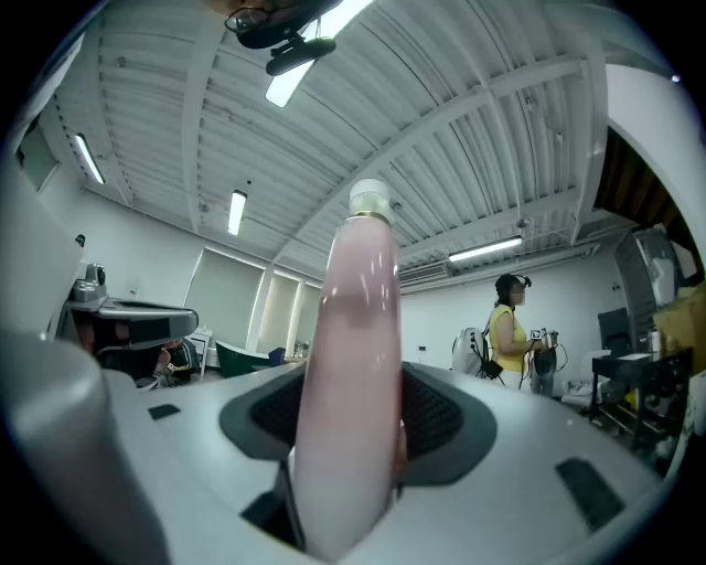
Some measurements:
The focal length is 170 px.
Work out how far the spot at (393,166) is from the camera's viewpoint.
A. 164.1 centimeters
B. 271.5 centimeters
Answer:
A
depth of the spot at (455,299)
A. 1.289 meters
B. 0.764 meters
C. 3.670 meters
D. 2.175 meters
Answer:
C
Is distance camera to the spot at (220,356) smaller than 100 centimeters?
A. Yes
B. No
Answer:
B
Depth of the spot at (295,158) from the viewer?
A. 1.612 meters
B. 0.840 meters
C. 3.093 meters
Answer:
A
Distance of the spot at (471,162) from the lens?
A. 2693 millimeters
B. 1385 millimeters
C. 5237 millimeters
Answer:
B
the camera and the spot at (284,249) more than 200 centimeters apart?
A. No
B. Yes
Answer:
B
